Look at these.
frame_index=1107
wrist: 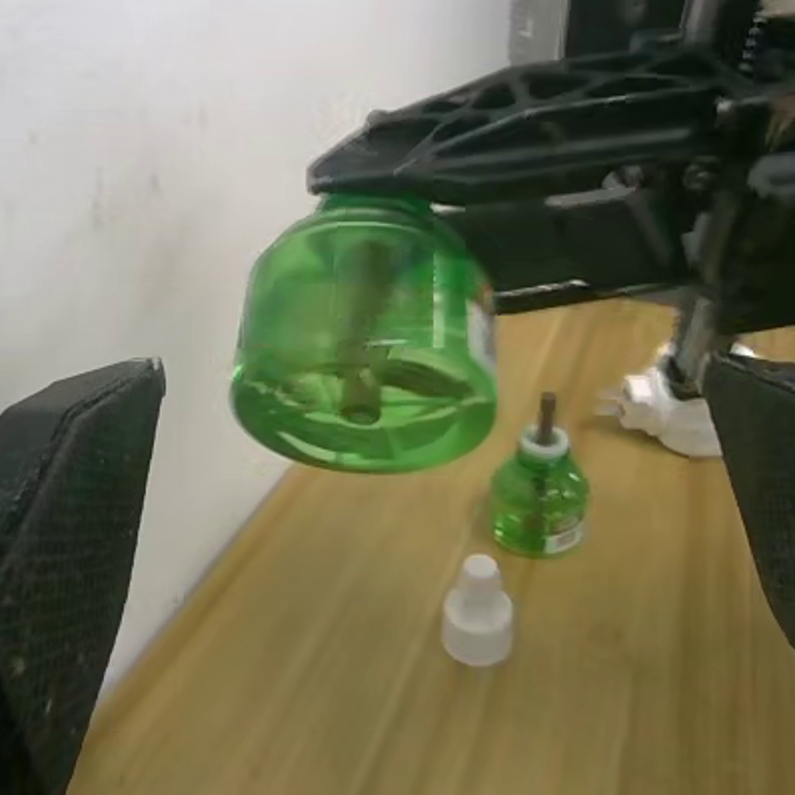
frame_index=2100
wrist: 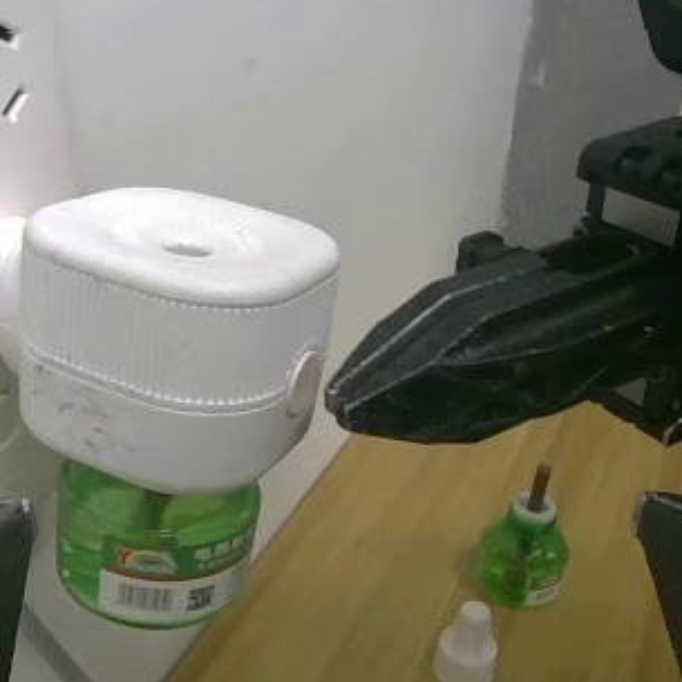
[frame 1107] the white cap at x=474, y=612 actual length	1.6 inches
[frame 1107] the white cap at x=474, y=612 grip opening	1.0 inches
